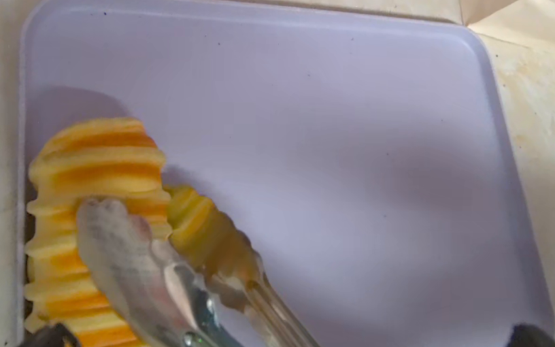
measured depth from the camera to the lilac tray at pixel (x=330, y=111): 33.8 centimeters
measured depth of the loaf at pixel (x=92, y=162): 22.2 centimeters
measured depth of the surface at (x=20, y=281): 24.2 centimeters
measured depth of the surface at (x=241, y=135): 30.4 centimeters
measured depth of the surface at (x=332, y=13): 33.9 centimeters
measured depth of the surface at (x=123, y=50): 27.7 centimeters
